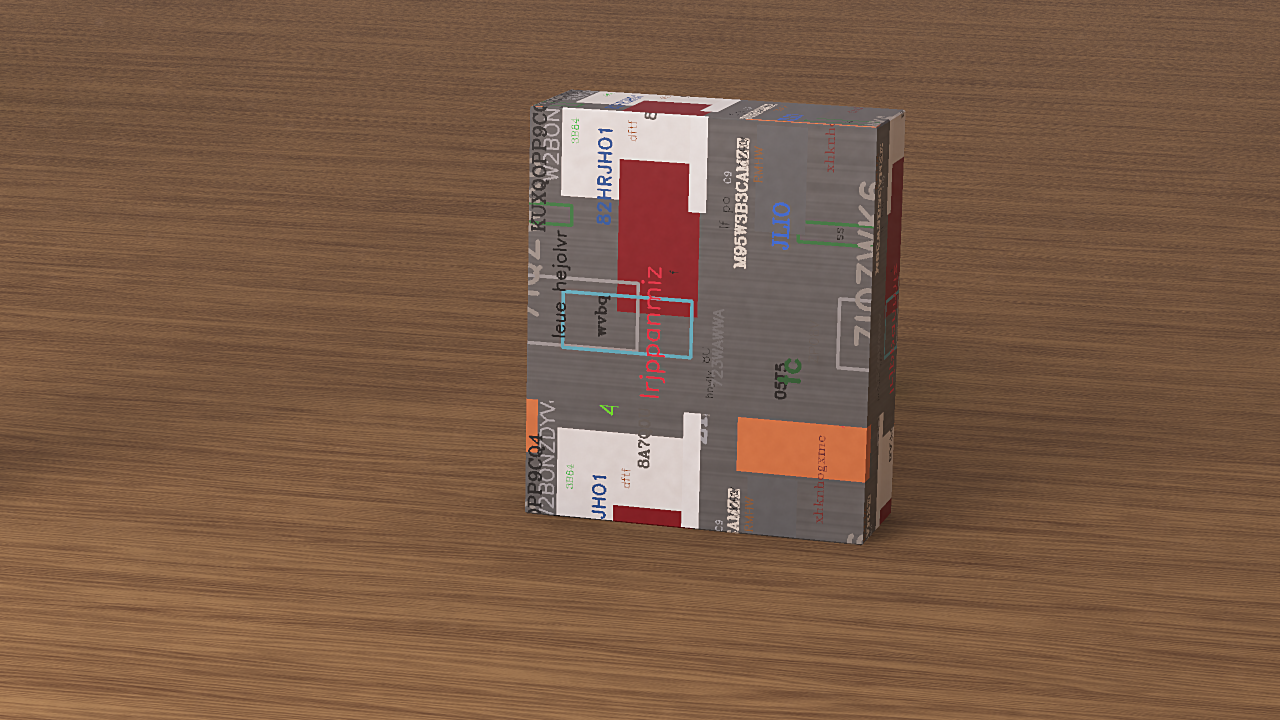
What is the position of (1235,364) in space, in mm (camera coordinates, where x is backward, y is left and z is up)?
(-1982, -343, -3)

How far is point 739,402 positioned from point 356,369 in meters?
0.397

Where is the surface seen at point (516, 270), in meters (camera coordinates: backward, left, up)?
(-2.218, 0.080, 0.058)

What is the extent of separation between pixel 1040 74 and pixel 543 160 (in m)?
1.691

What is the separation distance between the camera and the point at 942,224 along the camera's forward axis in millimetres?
2416

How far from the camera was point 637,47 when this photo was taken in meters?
3.354

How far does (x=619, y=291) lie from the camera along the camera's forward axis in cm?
158.9

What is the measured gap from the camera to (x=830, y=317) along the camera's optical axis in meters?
1.563

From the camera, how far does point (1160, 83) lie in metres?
3.170

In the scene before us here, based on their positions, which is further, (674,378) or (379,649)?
(674,378)

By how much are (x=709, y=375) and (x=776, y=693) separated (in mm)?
256

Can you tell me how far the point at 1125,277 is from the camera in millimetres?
2236

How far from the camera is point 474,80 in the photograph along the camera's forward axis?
309.9 cm

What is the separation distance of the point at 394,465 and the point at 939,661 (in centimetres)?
39.5

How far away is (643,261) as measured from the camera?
1.583m

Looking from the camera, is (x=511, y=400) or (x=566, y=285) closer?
(x=566, y=285)

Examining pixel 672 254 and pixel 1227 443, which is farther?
pixel 1227 443
